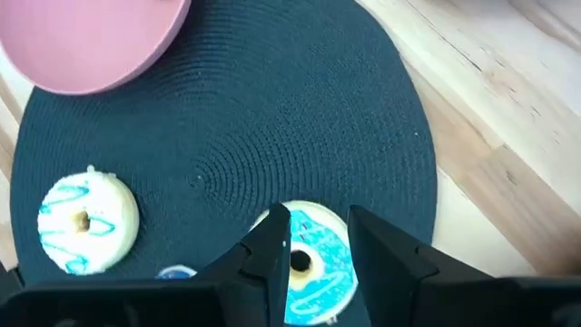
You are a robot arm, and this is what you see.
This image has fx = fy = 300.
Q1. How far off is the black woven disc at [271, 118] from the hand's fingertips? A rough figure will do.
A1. about 14 centimeters

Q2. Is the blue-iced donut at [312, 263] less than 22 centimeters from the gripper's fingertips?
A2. yes

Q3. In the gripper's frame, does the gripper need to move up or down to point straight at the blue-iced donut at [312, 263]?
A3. down

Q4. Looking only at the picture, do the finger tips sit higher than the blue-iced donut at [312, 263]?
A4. yes

